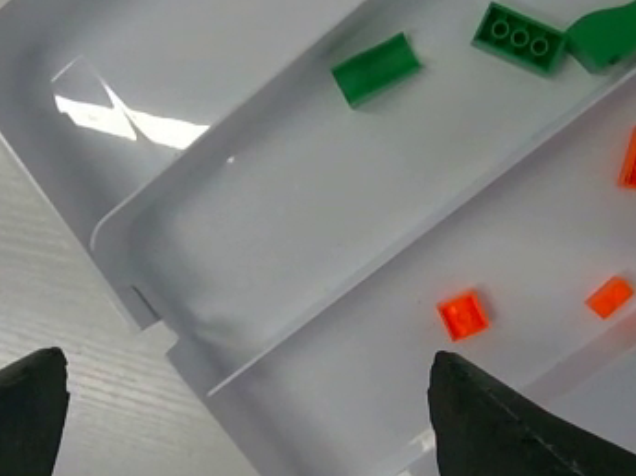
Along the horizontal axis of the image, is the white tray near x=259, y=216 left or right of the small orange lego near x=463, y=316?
left
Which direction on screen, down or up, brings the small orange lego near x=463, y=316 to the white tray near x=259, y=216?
up
